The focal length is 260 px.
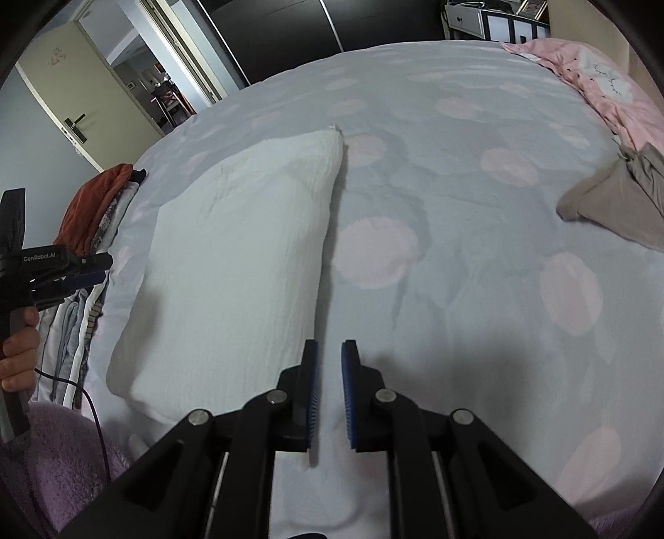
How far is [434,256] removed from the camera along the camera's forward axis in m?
0.191

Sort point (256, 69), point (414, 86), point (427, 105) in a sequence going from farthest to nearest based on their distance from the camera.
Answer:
1. point (256, 69)
2. point (414, 86)
3. point (427, 105)

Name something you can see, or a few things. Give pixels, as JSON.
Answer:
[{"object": "purple fleece sleeve", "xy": [50, 456]}, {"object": "pink quilt", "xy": [581, 79]}, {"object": "loose taupe garment", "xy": [614, 203]}]

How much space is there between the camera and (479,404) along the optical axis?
13.3 centimetres

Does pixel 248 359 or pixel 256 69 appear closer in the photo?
pixel 248 359

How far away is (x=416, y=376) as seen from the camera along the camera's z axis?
15.8 centimetres

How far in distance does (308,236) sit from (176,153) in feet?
2.070

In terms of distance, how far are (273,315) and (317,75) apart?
2.148 feet

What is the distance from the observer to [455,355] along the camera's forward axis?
155 millimetres

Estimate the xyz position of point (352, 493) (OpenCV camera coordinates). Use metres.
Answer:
(0.017, 0.149, 0.131)

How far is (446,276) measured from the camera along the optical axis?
0.181 metres

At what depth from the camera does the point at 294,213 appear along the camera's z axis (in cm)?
20.1

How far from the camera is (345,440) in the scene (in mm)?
153

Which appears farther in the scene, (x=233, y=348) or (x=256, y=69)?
(x=256, y=69)

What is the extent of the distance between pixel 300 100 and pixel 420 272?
0.457 meters

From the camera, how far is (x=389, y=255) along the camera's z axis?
20.4 centimetres

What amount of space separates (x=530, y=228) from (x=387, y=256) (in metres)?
0.137

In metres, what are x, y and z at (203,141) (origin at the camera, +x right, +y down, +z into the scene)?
(-0.311, -0.344, 0.511)
